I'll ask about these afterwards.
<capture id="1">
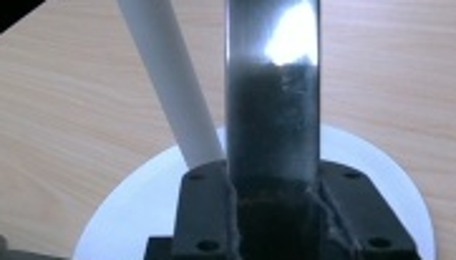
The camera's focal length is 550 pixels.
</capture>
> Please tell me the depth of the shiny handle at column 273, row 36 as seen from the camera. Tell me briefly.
Around 8.6 cm.
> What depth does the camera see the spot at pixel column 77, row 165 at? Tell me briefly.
Somewhere near 41.9 cm.
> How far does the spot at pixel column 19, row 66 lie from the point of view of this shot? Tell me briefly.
Roughly 56.8 cm from the viewpoint.
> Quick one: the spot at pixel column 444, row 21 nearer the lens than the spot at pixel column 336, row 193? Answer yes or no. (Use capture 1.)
no
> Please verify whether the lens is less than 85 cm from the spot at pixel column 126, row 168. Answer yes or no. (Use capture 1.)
yes
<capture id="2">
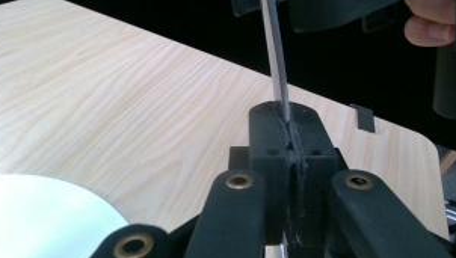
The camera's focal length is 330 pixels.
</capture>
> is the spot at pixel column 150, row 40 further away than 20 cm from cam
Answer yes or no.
yes
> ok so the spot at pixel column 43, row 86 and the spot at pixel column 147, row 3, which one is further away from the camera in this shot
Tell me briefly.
Farther: the spot at pixel column 147, row 3
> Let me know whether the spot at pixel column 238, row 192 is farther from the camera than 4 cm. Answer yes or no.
yes
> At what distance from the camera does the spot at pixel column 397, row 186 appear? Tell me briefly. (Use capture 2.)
Estimated at 31.2 cm.
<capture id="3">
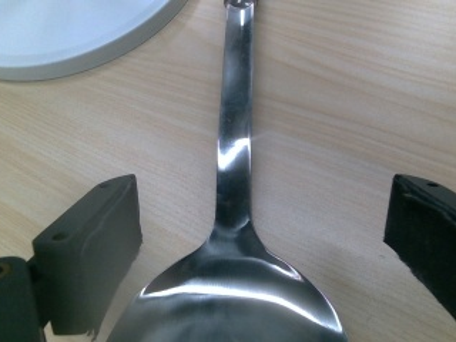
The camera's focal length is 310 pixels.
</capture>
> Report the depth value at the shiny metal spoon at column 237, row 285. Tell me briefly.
Depth: 10.9 cm.
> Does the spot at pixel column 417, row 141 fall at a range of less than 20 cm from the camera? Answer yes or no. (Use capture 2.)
no
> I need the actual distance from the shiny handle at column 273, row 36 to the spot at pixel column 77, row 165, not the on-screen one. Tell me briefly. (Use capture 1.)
Close to 35.7 cm.
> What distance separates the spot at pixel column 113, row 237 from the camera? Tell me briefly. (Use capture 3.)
That's 8.0 cm.
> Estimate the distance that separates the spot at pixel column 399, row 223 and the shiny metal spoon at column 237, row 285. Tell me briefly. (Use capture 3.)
My estimate is 5.7 cm.
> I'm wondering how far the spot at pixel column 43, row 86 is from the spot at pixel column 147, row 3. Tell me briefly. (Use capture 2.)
~87.5 cm
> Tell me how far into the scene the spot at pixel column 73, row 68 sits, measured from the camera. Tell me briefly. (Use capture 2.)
About 37.6 cm from the camera.
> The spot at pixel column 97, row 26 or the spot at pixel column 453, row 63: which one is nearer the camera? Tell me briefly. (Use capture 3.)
The spot at pixel column 453, row 63 is closer to the camera.
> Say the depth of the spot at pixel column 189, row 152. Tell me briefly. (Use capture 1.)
It's roughly 25.0 cm from the lens.
